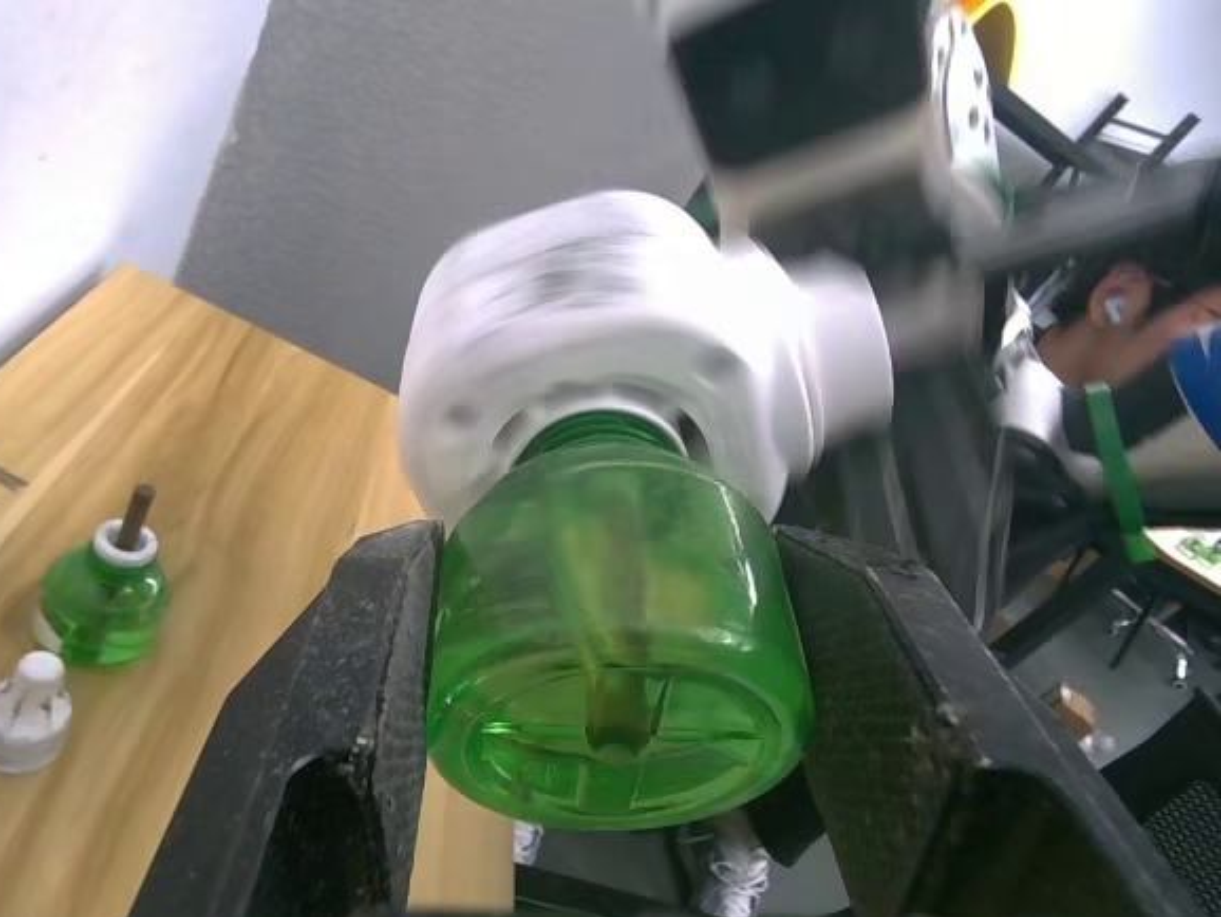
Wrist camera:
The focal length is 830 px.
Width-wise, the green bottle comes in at 4 cm.
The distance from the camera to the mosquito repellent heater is 11 cm.
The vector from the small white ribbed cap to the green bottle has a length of 19 cm.
